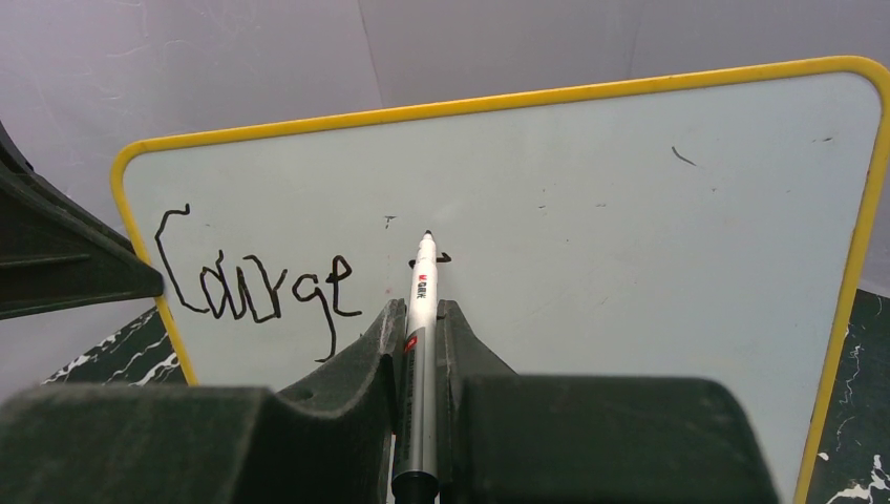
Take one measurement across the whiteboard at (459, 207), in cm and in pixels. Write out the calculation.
Real size ~ 34.3 cm
Edge pixels: (133, 144), (854, 284)
Size in the image = sqrt((854 - 133)**2 + (284 - 144)**2) = 734 px
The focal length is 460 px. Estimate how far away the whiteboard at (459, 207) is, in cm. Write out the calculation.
Depth = focal length * real size / size in the image = 460 * 34.3 / 734 = 21.5 cm
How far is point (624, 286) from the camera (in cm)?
21.9
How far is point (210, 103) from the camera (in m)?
0.555
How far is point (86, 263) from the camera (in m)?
0.221
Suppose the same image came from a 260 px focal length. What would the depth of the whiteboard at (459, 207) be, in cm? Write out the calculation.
Depth = focal length * real size / size in the image = 260 * 34.3 / 734 = 12.1 cm
